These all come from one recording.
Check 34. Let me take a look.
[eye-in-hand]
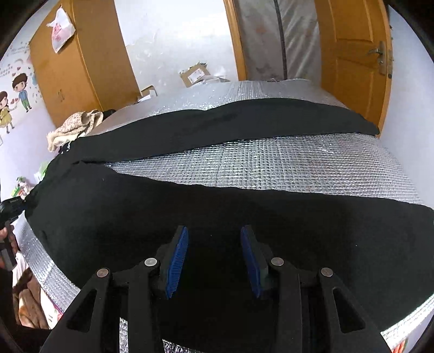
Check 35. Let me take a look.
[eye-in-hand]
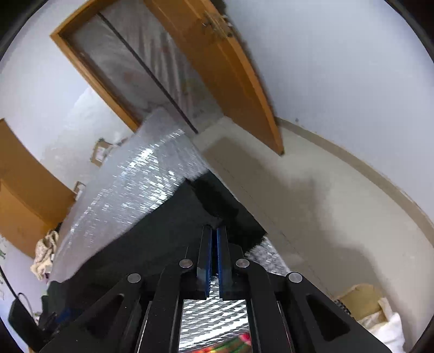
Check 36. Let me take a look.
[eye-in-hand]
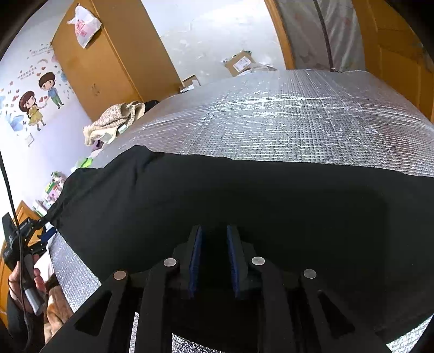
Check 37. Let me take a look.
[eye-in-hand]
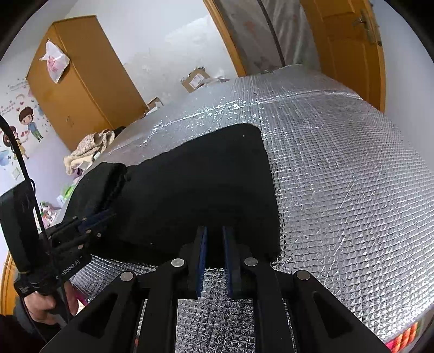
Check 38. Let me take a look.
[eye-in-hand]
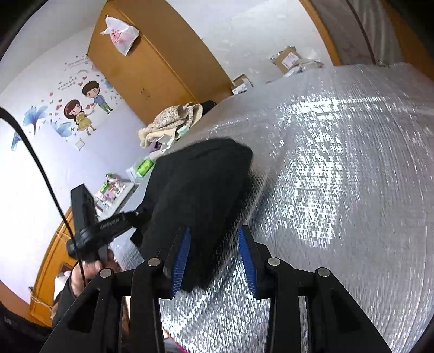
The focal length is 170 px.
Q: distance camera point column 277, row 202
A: 180 millimetres
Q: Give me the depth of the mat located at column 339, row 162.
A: 159 millimetres
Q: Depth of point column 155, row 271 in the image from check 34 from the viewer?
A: 71 millimetres
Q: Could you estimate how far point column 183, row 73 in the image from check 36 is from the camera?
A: 1283 millimetres
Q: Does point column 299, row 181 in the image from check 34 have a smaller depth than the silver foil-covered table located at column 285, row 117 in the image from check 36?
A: yes
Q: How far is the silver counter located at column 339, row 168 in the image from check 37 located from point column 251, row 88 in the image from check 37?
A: 370 millimetres
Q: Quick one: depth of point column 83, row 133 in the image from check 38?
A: 1164 millimetres
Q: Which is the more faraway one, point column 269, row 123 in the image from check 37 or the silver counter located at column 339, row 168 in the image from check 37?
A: point column 269, row 123 in the image from check 37
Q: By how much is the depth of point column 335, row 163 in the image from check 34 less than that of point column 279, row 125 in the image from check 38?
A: 115 millimetres
